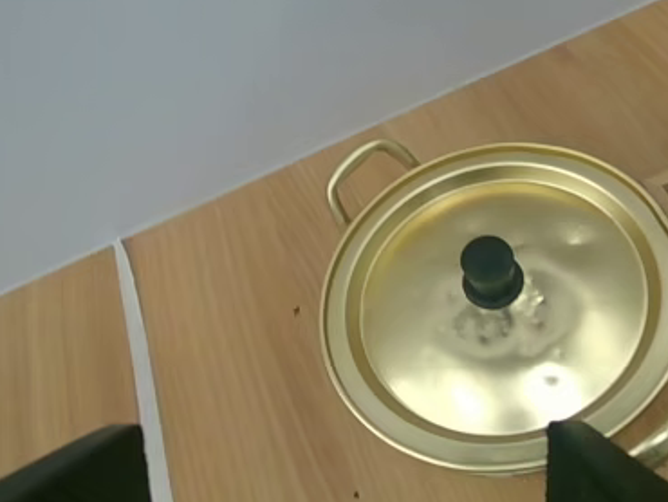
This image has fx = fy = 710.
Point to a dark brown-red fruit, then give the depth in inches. No dark brown-red fruit visible.
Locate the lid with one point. (551, 336)
